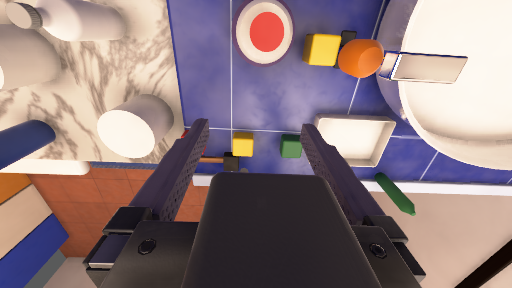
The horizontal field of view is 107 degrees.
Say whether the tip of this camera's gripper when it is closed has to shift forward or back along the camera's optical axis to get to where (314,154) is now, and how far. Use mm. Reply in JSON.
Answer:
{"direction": "back", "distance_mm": 35}

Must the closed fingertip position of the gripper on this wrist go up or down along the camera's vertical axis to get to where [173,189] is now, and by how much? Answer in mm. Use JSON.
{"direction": "down", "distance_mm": 34}

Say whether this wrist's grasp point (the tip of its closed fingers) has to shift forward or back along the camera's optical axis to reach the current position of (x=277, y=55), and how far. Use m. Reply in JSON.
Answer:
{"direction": "forward", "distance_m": 0.139}

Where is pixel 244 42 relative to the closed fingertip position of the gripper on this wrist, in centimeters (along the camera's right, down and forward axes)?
(-1.8, -14.6, 12.9)

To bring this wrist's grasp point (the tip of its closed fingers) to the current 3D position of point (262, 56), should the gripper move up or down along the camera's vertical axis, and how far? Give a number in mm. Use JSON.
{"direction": "up", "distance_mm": 129}

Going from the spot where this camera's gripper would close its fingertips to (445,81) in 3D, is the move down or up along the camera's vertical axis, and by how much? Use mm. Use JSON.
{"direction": "up", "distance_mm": 44}

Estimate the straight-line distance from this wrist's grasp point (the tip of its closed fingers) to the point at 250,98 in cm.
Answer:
28.2

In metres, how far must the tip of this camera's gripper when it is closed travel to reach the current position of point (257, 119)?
0.30

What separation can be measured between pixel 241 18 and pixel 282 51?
3.08 inches

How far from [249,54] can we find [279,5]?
79 millimetres

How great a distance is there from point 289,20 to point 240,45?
8.3cm

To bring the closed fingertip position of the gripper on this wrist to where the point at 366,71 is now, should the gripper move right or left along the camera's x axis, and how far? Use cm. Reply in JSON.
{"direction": "right", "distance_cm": 12.4}

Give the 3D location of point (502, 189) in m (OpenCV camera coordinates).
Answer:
(0.745, 0.137, 0.573)

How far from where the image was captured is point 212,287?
2.7 centimetres

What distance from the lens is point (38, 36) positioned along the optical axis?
39.1 centimetres

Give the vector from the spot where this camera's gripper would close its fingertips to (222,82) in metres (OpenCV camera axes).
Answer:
(-0.073, -0.122, 0.248)

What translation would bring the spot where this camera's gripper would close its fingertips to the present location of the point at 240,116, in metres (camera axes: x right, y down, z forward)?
(-0.037, -0.053, 0.288)

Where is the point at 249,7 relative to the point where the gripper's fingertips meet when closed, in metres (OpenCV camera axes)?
(-0.009, -0.187, 0.109)

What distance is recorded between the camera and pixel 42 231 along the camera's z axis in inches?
69.21

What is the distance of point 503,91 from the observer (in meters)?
0.42
